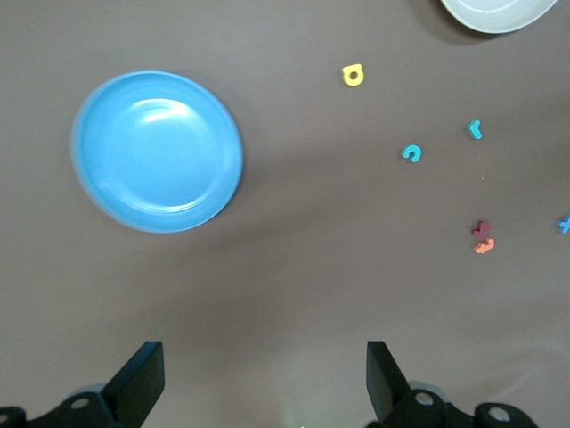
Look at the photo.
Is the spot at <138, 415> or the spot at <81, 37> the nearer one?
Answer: spot at <138, 415>
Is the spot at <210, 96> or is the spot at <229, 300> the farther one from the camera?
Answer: spot at <229, 300>
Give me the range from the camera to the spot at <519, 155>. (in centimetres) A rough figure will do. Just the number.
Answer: 52
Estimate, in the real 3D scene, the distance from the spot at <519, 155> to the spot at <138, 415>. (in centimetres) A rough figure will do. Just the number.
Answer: 59
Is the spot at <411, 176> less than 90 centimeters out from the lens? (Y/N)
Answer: Y
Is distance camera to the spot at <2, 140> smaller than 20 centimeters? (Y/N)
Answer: N
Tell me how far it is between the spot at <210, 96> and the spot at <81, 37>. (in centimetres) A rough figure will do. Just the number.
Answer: 16
